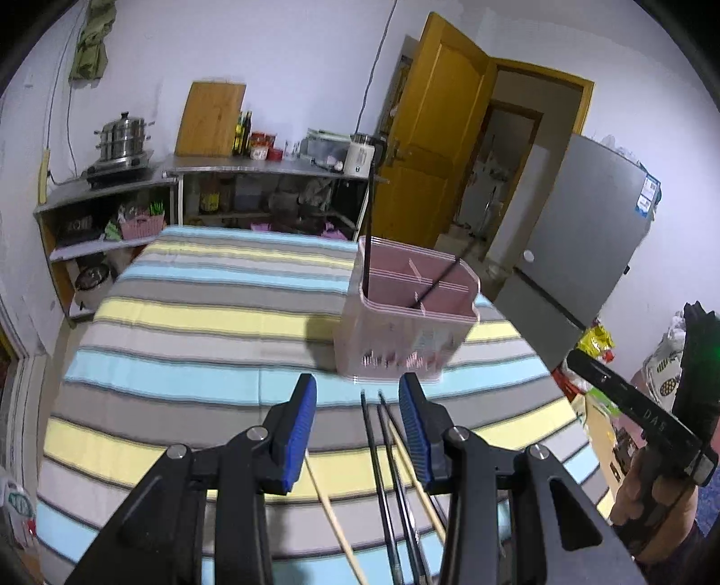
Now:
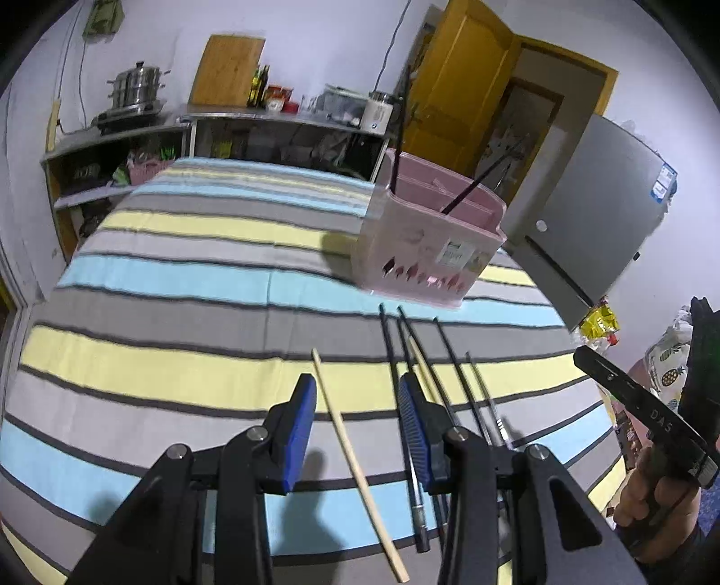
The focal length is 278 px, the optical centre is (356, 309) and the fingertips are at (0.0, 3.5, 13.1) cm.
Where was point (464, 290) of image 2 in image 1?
[443, 364]
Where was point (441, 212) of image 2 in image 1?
[413, 307]
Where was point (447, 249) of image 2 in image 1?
[421, 338]
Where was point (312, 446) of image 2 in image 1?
[305, 524]
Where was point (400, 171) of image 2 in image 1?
[372, 266]
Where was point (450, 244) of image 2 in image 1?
[423, 334]
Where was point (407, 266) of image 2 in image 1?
[385, 355]
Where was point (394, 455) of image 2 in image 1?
[375, 527]
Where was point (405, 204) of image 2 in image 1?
[377, 307]
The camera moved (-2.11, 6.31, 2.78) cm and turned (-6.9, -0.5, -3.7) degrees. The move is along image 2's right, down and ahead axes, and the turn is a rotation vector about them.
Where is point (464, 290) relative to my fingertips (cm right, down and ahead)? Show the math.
Match in image 1: (443, 364)
Lens distortion: too large to triangulate
Depth ≈ 32.1 cm
Right of the camera ≈ 13.2 cm
Down from the camera ≈ -2.4 cm
Offset = (right, down, depth) - fingertips = (13.2, -2.4, 32.1) - (0.0, 3.5, 13.1) = (13.2, -5.9, 19.0) cm
Would closing now pinch that exact spot? no
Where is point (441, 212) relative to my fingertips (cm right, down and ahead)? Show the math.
Match in image 1: (413, 307)
Lens distortion: too large to triangulate
Depth ≈ 27.6 cm
Right of the camera ≈ 9.2 cm
Down from the camera ≈ -10.4 cm
Offset = (right, down, depth) - fingertips = (9.2, -10.4, 27.6) - (0.0, 3.5, 13.1) = (9.2, -13.9, 14.5) cm
Would closing now pinch that exact spot? no
